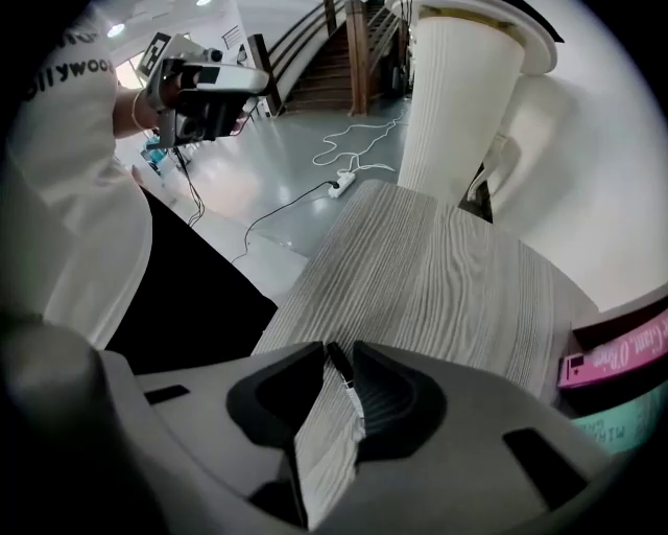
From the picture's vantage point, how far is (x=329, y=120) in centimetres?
142.1

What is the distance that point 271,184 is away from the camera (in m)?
1.025

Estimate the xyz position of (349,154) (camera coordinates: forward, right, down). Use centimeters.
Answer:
(105.6, 7.7, -84.1)

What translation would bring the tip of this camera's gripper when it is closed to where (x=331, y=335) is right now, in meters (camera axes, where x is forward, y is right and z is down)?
(0.013, 0.001, 0.004)

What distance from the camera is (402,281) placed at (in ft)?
0.429

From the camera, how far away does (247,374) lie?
2.19 inches

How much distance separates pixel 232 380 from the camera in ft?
0.162

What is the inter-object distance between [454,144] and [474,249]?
0.417 m

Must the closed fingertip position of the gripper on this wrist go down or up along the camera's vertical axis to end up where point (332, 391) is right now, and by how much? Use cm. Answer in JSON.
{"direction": "down", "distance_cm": 4.7}

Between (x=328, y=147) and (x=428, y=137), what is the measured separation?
3.417 feet

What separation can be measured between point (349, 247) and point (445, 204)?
5.03 inches

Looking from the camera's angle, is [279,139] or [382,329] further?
[279,139]

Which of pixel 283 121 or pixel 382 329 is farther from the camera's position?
pixel 283 121

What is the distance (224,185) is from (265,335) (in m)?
1.607

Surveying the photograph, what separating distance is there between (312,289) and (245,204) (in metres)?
1.161

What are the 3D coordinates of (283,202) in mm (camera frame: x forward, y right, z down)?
(927, -350, -394)

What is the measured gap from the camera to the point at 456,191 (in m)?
0.454

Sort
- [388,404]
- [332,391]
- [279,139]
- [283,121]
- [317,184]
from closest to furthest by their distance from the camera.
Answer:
[388,404] < [332,391] < [317,184] < [279,139] < [283,121]

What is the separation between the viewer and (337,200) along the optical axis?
0.856 m

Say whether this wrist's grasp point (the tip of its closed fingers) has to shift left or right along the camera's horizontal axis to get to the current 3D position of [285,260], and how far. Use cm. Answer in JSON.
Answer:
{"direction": "left", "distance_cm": 26.6}

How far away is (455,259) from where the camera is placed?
0.433 feet

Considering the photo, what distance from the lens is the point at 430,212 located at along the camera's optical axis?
0.156 meters

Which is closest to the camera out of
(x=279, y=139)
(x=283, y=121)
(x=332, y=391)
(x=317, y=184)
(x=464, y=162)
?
(x=332, y=391)

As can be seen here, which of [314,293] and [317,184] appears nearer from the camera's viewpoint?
[314,293]

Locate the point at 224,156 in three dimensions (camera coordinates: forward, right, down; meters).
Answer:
(1.433, -1.372, -1.307)

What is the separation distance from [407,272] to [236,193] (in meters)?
1.397

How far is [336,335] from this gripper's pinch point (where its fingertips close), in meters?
0.014
